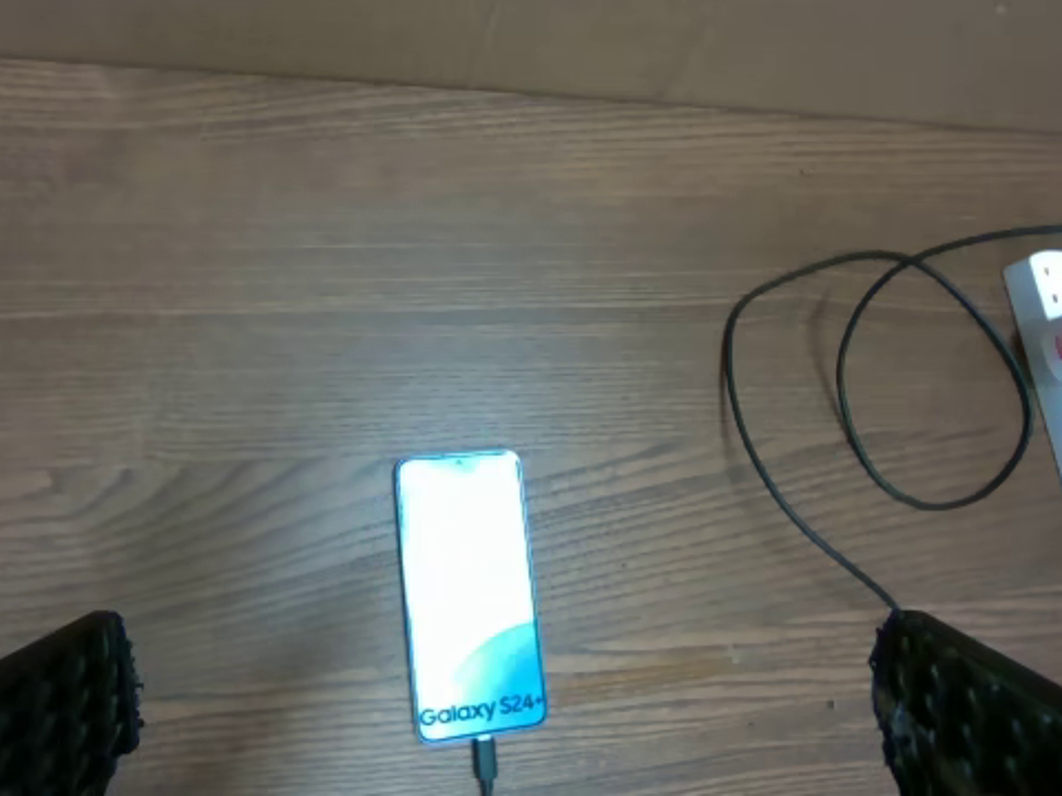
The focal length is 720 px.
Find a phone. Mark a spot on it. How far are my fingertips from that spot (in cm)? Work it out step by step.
Where the fingertips would meet: pixel (474, 653), depth ≈ 9.5 cm
Phone: pixel (467, 573), depth ≈ 41.6 cm
Ahead = object depth - fingertip depth = 41.6 - 9.5 = 32.1 cm
Right of the fingertips ≈ -0.7 cm
Down from the fingertips ≈ 6.7 cm
Distance = √(ahead² + right² + down²) = √(32.1² + (-0.7)² + 6.7²) = 32.8 cm
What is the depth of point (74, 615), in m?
0.372
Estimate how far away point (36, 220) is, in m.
0.414
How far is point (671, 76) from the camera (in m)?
0.508
